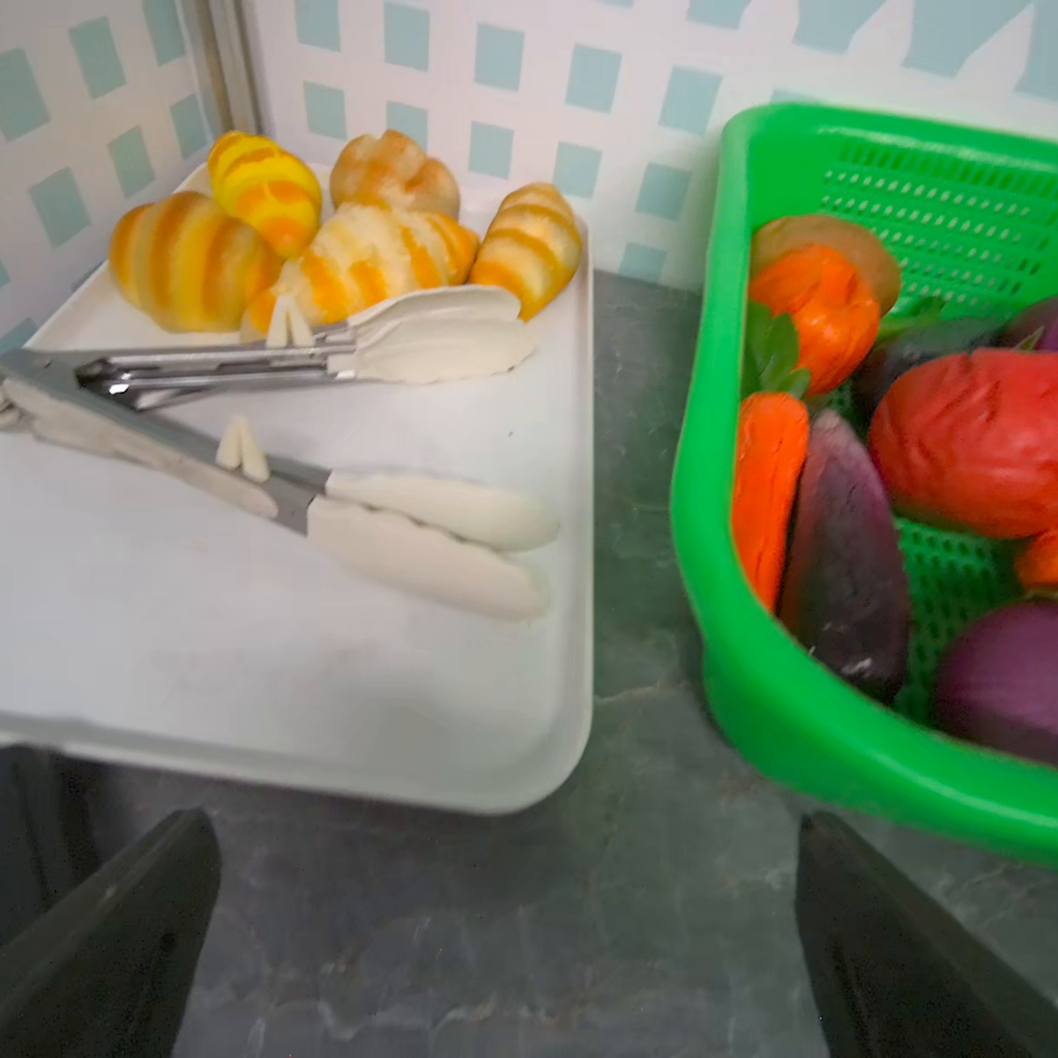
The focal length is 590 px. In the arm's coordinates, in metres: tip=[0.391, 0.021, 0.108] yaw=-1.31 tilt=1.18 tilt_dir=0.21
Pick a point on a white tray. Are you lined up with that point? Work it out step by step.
White tray: pixel (193, 659)
Going straight down, the gripper lands at: (455, 947)
Offset right in the picture ~ -0.094 m
Offset up in the picture ~ 0.077 m
Picture right, in the arm's axes = (cos(yaw), sin(yaw)) = (cos(-1.31), sin(-1.31)) = (0.258, -0.966)
Picture up, in the arm's axes = (-sin(yaw), cos(yaw)) = (0.966, 0.258)
Move = offset right * picture right + offset up * picture up = -0.094 * (0.258, -0.966) + 0.077 * (0.966, 0.258) = (0.050, 0.111) m
New position = tip + move = (0.391, 0.021) + (0.050, 0.111) = (0.441, 0.132) m
Length of the move = sqrt(0.050**2 + 0.111**2) = 0.122 m
Lined up (within 0.02 m)? 0.122 >= 0.02, so no
